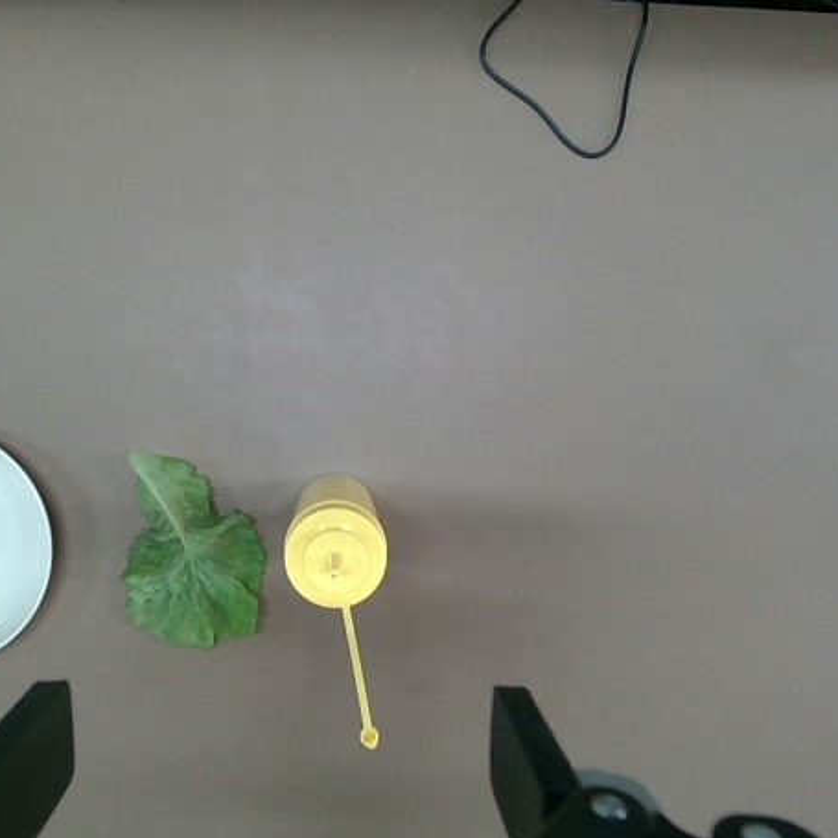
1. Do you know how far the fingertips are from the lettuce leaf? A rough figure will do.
422 mm
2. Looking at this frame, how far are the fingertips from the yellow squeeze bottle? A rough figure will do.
248 mm
